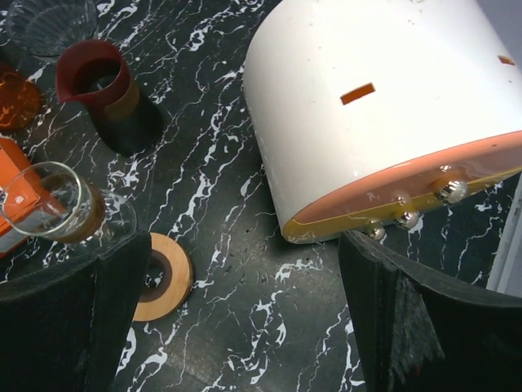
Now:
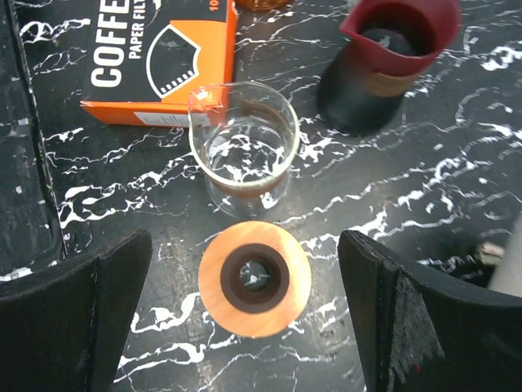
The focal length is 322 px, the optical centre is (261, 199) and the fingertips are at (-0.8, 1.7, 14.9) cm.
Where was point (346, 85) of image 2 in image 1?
[109, 125]
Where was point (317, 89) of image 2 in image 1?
[103, 140]
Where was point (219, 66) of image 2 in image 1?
[17, 175]
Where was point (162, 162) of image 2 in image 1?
[39, 266]
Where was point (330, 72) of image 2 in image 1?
[98, 124]
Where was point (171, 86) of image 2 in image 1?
out of view
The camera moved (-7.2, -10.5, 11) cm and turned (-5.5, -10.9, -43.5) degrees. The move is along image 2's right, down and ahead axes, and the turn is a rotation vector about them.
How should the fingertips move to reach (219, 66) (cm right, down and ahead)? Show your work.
In image 1: (17, 175)
Lens distortion: small
Without the rotation = (17, 175) rotated by (5.5, 10.9, 43.5) degrees = (176, 20)
Shift in y = 20 − 66 = -46 px
Pixels from centre = 20 − 199 = -179 px
Depth = (focal length × move down − pixels from centre × move ahead) ÷ shift = (322 × (-10.5) − (-179) × 11) ÷ (-46) = (-3381 − (-1969)) ÷ (-46) = -1412 ÷ (-46) = 30.7 cm
Right of the camera = (x − centre x) × depth ÷ focal length = (219 − 261) × 30.7 ÷ 322 = -4.0 cm
Down from the camera = (y − centre y) × depth ÷ focal length = (66 − 199) × 30.7 ÷ 322 = -12.7 cm
From the fingertips = (right, down, depth) − fingertips = (-4.0, -12.7, 30.7) − (-0.8, 1.7, 14.9) = (-3.2, -14.4, 15.8) cm
Is that point where the fingertips would close? no
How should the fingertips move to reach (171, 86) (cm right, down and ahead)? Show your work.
In image 1: out of view, so can't triangulate
Depth by eye ≈ 29.8 cm
Right of the camera = (x − centre x) × depth ÷ focal length = (171 − 261) × 29.8 ÷ 322 = -8.3 cm
Down from the camera = (y − centre y) × depth ÷ focal length = (86 − 199) × 29.8 ÷ 322 = -10.5 cm
From the fingertips = (right, down, depth) − fingertips = (-8.3, -10.5, 29.8) − (-0.8, 1.7, 14.9) = (-7.5, -12.2, 14.9) cm
Is that point where the fingertips would close? no
